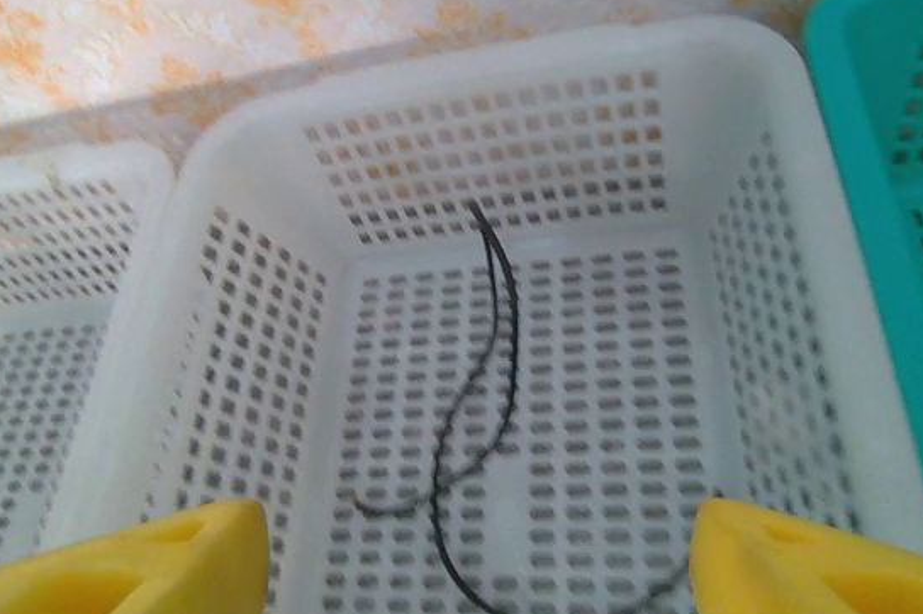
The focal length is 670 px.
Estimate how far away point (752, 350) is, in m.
0.257
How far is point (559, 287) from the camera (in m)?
0.334
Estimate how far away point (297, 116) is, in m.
0.298
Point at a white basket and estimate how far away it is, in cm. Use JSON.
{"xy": [650, 167], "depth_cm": 30.1}
